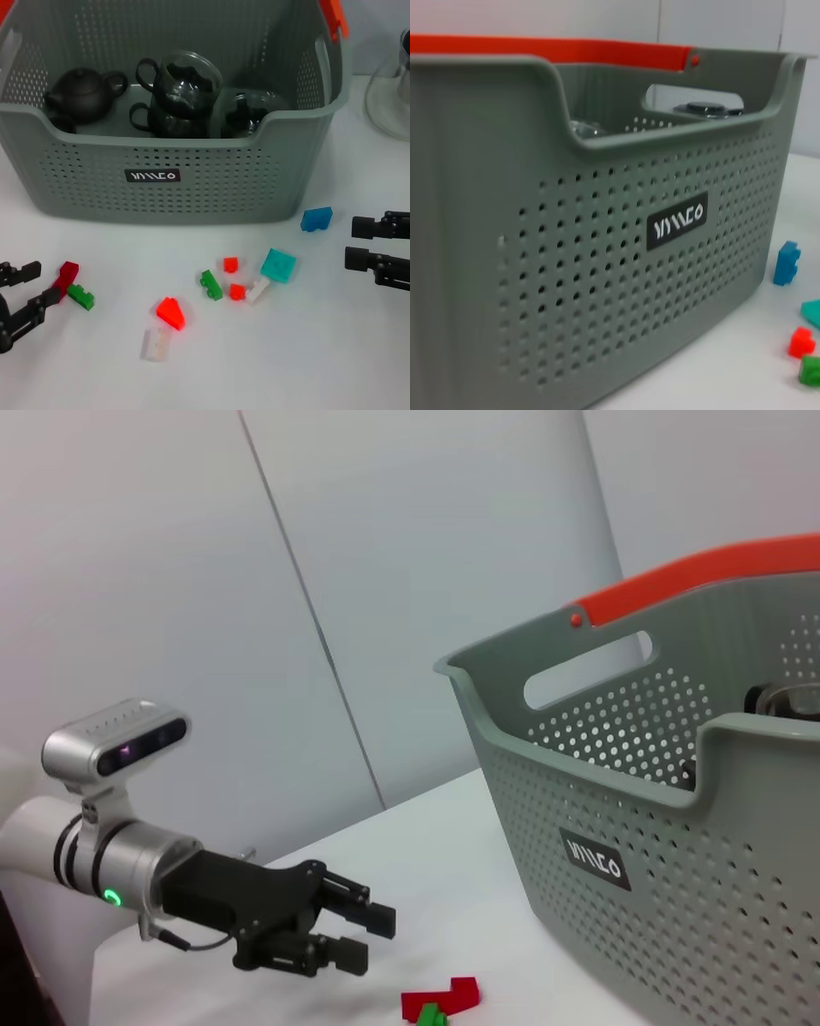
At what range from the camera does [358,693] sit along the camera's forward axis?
2.860ft

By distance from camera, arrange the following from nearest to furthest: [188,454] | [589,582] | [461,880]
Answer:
[461,880]
[188,454]
[589,582]

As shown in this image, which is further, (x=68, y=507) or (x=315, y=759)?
(x=315, y=759)

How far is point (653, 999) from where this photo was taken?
1.291 feet

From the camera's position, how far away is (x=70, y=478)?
0.740 meters

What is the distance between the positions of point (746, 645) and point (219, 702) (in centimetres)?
51.5

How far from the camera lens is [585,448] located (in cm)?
89.4

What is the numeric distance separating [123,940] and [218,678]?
0.276 meters

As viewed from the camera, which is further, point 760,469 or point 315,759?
point 315,759

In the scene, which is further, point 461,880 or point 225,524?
point 225,524

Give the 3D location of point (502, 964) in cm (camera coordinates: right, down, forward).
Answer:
(5.6, 16.2, 51.7)

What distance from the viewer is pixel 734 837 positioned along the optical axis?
28.5cm

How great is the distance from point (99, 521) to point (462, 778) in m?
0.458

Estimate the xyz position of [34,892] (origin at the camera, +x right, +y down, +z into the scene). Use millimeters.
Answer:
(-388, 173, 793)

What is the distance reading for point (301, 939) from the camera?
1.533ft

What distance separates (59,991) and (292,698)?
388mm

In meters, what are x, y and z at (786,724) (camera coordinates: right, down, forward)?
(0.111, 0.001, 0.236)

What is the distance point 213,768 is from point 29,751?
175mm

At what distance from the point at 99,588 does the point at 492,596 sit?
0.420 metres

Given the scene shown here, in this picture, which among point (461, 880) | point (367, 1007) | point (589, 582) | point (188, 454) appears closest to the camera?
point (367, 1007)

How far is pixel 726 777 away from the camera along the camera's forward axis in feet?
0.894

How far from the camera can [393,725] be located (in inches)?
35.09

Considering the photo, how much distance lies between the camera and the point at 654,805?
0.312 m
